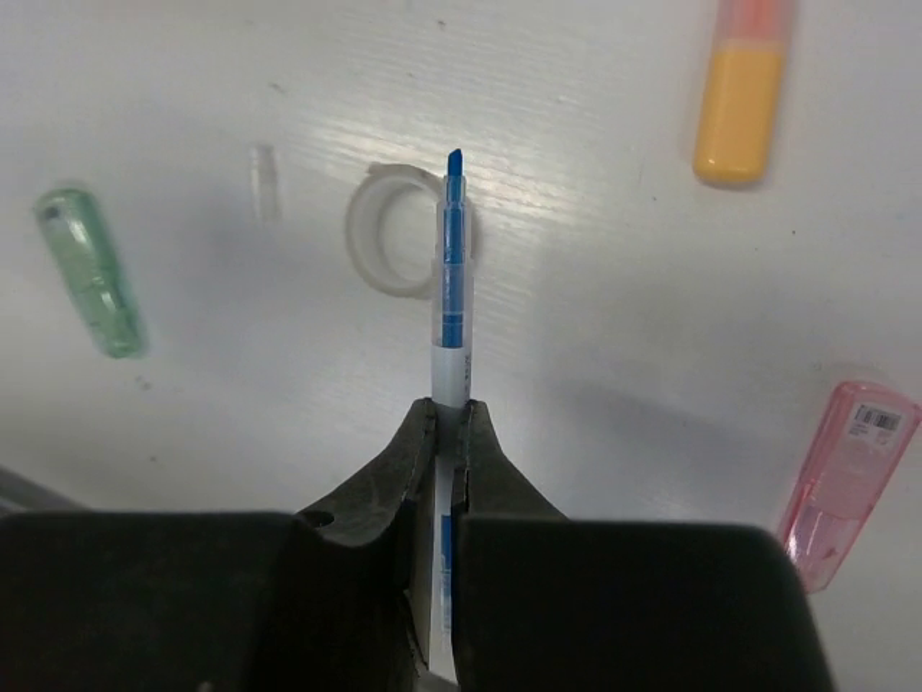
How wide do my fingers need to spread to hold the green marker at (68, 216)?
26 millimetres
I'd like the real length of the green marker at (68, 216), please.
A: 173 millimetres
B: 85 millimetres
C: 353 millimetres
B
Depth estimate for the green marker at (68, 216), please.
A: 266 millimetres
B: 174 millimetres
A
